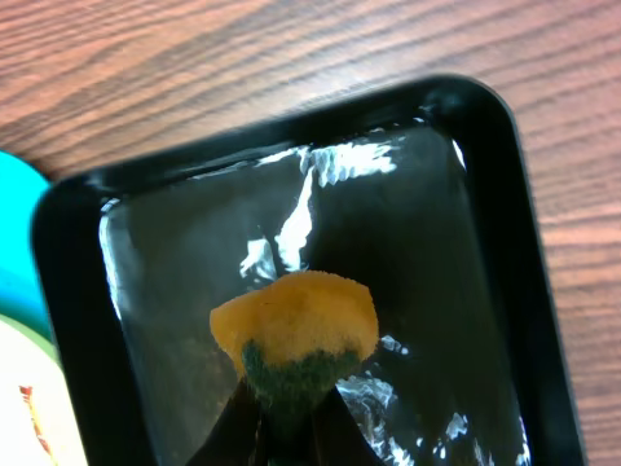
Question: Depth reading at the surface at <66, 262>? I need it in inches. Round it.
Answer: 7 in

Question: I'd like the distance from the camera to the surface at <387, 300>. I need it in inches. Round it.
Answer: 7 in

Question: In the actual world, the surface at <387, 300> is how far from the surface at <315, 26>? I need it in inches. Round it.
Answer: 5 in

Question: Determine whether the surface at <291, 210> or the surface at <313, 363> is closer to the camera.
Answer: the surface at <313, 363>

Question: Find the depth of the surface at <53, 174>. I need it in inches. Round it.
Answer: 8 in

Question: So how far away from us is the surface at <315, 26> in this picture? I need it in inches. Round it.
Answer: 7 in

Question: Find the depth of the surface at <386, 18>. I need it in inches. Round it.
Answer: 7 in

